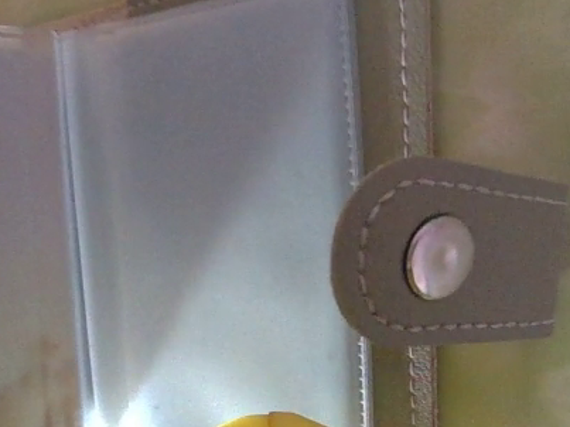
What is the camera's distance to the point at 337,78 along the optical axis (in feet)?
0.309

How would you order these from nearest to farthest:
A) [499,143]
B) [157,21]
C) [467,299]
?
[467,299], [499,143], [157,21]

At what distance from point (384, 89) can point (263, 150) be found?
23mm

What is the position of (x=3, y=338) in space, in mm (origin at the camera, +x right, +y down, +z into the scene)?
(-57, 25, 107)

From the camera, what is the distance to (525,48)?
8.6cm

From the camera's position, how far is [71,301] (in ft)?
0.383

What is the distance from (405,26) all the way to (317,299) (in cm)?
4.8

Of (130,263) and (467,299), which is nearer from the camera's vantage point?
(467,299)

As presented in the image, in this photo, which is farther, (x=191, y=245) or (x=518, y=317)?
(x=191, y=245)

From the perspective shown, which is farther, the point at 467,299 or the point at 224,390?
the point at 224,390

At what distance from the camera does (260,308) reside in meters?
0.099

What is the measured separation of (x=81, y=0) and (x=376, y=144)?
7.8 cm

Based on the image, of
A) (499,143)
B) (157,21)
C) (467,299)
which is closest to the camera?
(467,299)

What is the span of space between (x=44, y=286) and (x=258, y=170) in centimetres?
5.3

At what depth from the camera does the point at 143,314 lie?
11.0 cm

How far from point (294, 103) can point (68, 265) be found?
6.1 cm

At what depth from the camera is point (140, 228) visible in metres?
0.109

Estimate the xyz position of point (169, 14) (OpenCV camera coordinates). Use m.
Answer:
(-0.023, -0.039, 0.109)

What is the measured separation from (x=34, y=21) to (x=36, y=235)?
55 mm

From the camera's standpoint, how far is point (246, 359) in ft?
0.331

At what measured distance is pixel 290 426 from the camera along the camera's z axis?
8.4 centimetres

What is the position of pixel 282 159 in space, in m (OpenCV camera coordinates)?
(-0.001, -0.009, 0.096)

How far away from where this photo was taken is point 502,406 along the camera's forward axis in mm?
90
